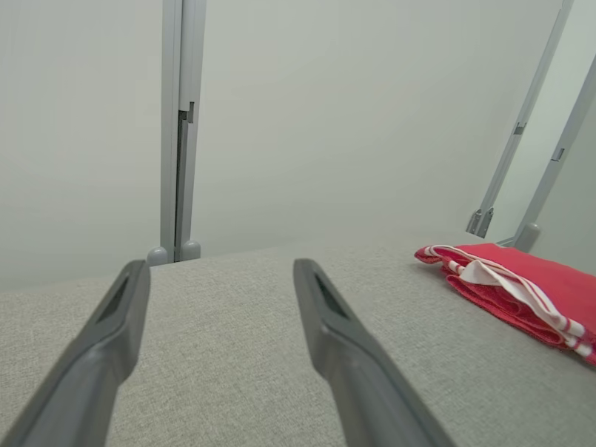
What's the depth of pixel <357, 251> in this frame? ~19.1 inches
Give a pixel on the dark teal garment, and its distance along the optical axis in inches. There isn't a dark teal garment in this view.
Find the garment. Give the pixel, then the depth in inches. <542, 295>, 14.3 inches
